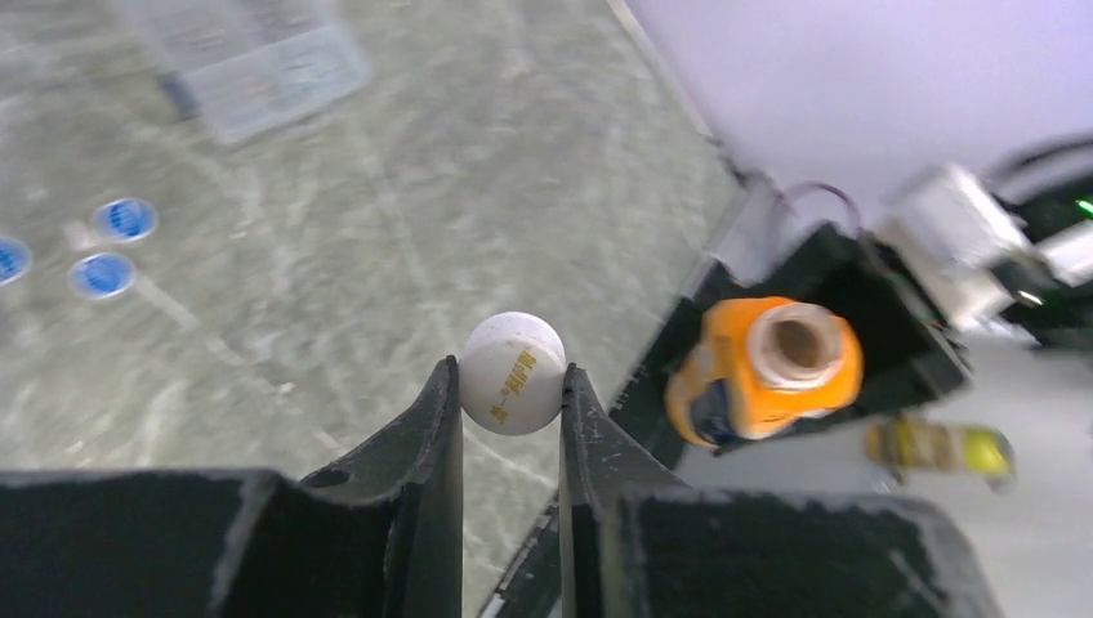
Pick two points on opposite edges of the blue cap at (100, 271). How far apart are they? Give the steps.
True size ≈ 3.0 cm
Edge pixels: (95, 254), (109, 297)
Apparent size = √((109 − 95)² + (297 − 254)²) = 45 px
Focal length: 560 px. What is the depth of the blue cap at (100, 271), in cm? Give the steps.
Depth = focal length × true size ÷ apparent size = 560 × 3.0 ÷ 45 = 37.3 cm
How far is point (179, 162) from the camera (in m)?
0.41
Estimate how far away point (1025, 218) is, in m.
0.26
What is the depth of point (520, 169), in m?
0.58
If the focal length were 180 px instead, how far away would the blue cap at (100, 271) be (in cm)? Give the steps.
Depth = focal length × true size ÷ apparent size = 180 × 3.0 ÷ 45 = 12.0 cm
